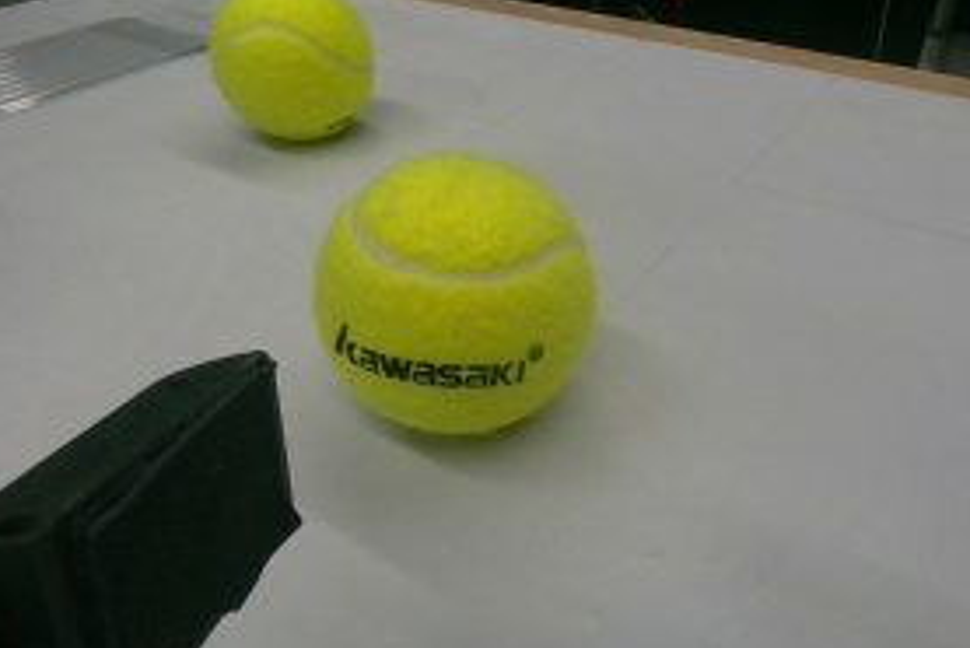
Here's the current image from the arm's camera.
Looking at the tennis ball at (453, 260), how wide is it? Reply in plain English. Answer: The width of the tennis ball at (453, 260) is 6.1 cm.
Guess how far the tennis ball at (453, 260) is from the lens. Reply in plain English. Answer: From the viewpoint of this photo, the tennis ball at (453, 260) is 15.7 cm away.
